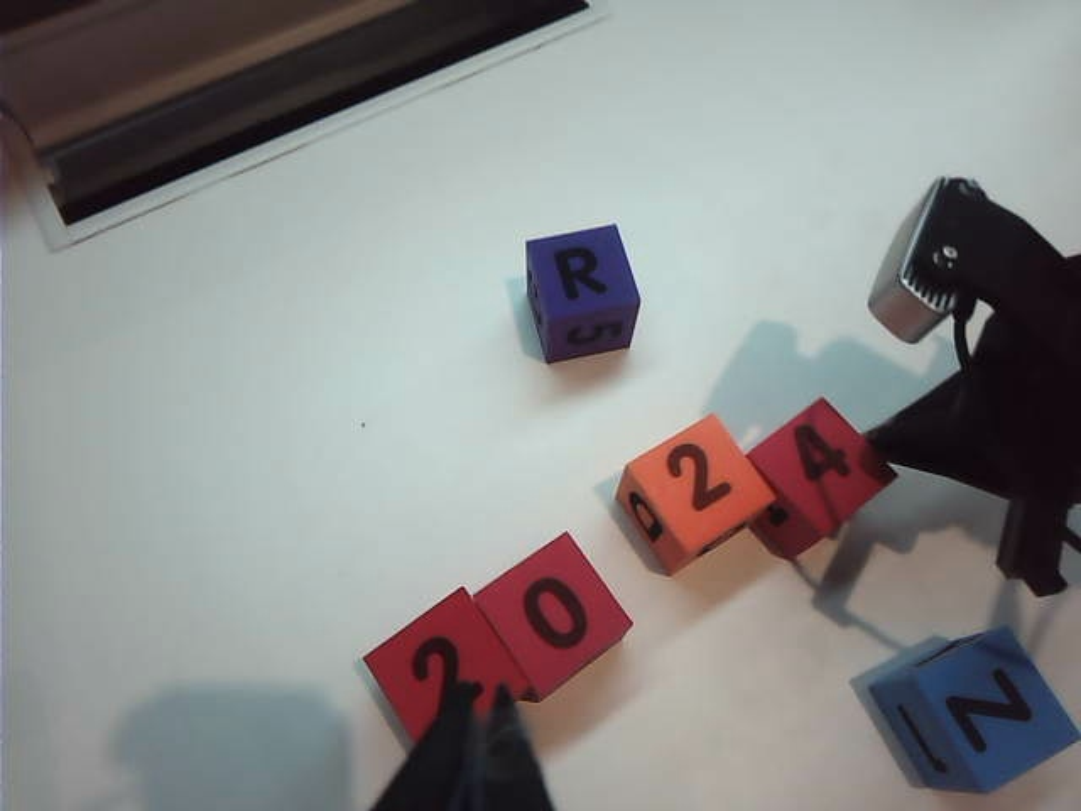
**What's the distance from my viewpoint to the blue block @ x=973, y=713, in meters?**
Approximately 0.318 meters.

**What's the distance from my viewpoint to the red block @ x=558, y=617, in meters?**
Approximately 0.330 meters.

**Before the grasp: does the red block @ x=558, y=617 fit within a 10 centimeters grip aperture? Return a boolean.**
True

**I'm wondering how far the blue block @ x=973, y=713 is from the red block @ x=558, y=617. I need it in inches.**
Close to 6.9 inches.

